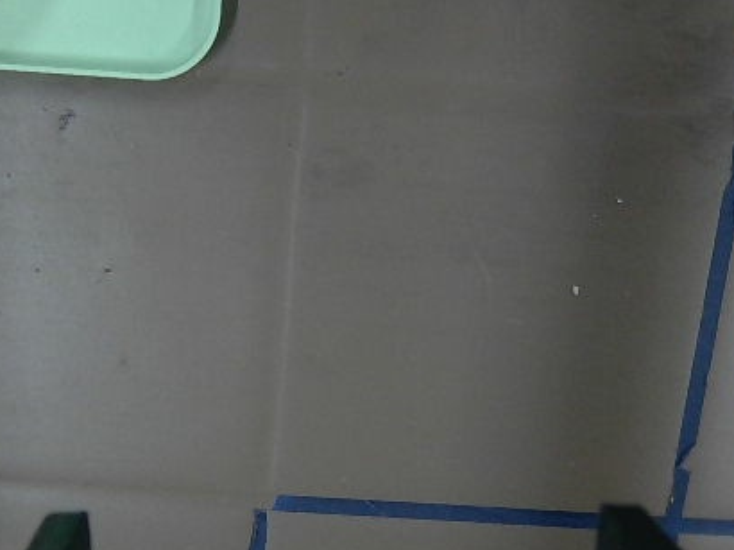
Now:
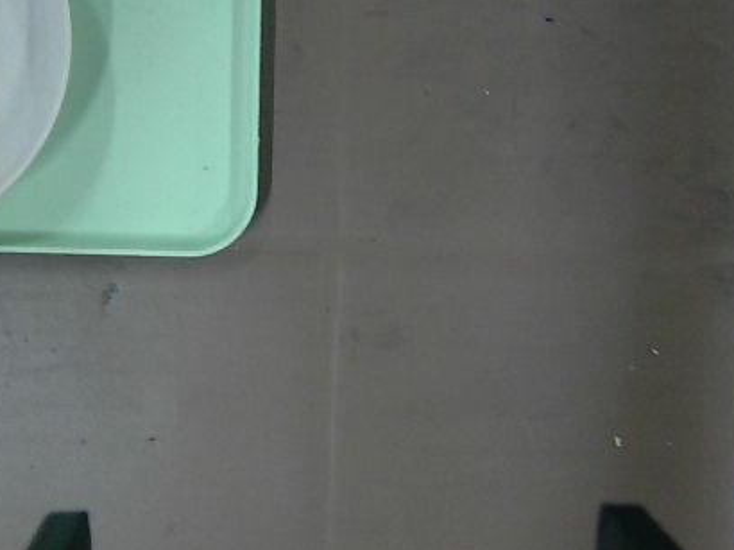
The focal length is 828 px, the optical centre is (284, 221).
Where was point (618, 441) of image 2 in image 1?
[576, 290]
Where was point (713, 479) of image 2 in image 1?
[669, 333]
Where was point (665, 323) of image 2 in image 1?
[631, 173]
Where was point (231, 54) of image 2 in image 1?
out of view
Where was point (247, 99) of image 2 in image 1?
out of view
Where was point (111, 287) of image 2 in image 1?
[69, 112]
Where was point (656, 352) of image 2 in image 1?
[620, 202]
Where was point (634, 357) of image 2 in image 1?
[598, 206]
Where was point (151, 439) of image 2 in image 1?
[107, 271]
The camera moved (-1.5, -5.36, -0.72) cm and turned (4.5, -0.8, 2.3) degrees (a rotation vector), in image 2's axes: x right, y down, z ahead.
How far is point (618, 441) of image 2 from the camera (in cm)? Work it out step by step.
In image 1: (576, 290)
Lens distortion: small
Corrected for the turn = (576, 290) rotated by (-4.5, 0.8, -2.3) degrees = (596, 344)
Parallax in y = 344 - 441 = -97 px
Pixels from centre = 344 - 221 = 123 px
Depth = (focal length · move down - pixels from centre · move ahead) / parallax = (828 · (-5.36) - 123 · (-0.72)) / (-97) = (-4438.08 - (-88.56)) / (-97) = -4349.52 / (-97) = 44.8 cm
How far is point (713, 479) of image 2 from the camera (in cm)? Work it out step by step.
In image 1: (669, 333)
Lens distortion: small
Corrected for the turn = (669, 333) rotated by (-4.5, 0.8, -2.3) degrees = (694, 385)
Parallax in y = 385 - 479 = -94 px
Pixels from centre = 385 - 221 = 164 px
Depth = (focal length · move down - pixels from centre · move ahead) / parallax = (828 · (-5.36) - 164 · (-0.72)) / (-94) = (-4438.08 - (-118.08)) / (-94) = -4320 / (-94) = 46.0 cm
